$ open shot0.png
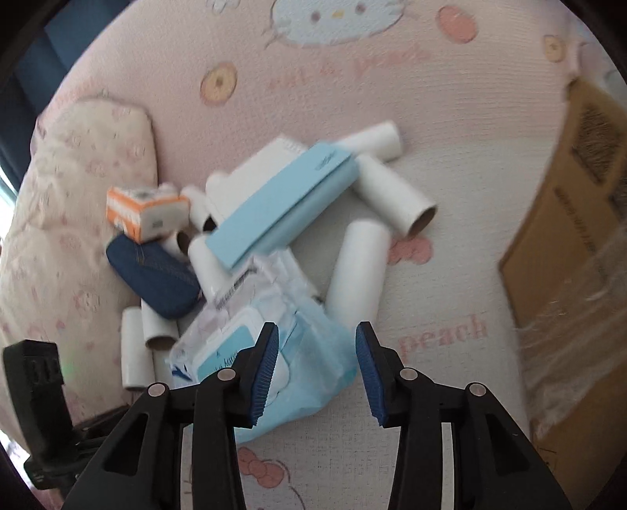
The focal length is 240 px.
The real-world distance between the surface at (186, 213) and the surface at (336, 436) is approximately 12 inches.
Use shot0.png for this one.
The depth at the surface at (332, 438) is 6 inches.
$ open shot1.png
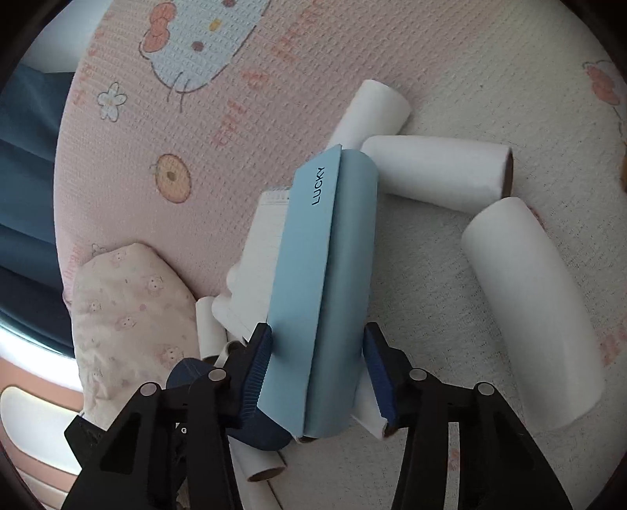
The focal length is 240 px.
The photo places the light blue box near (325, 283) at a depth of 4 inches.
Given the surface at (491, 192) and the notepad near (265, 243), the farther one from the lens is the notepad near (265, 243).
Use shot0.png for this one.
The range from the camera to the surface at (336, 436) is 6 inches.
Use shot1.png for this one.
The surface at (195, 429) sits 2 inches from the camera.
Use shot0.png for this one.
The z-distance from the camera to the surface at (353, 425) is 6 inches.
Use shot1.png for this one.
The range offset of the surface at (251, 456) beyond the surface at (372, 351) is 3 inches.
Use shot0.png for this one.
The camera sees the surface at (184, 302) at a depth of 9 inches.
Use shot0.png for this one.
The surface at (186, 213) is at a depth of 12 inches.
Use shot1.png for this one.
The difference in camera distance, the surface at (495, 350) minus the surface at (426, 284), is -2 inches.
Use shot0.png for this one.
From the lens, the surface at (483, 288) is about 7 inches away.
